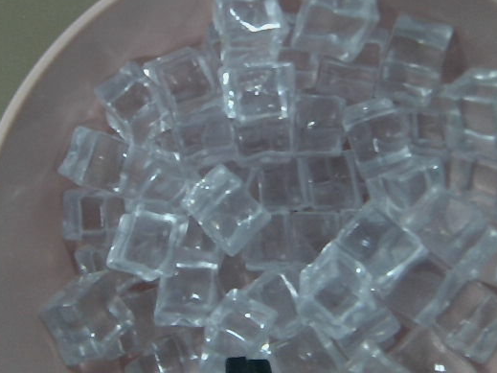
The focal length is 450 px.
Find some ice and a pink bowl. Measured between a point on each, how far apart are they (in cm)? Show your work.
Ice: at (338, 15), depth ≈ 15.8 cm
Pink bowl: at (17, 262), depth ≈ 14.3 cm
Gap across the image ≈ 13.6 cm
Depth gap = 15.8 - 14.3 = 1.5 cm
Total distance = √(gap across the image² + depth gap²) = √(13.6² + 1.5²) = 13.7 cm
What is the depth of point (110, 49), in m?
0.15
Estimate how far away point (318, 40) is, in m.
0.16
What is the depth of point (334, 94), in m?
0.17
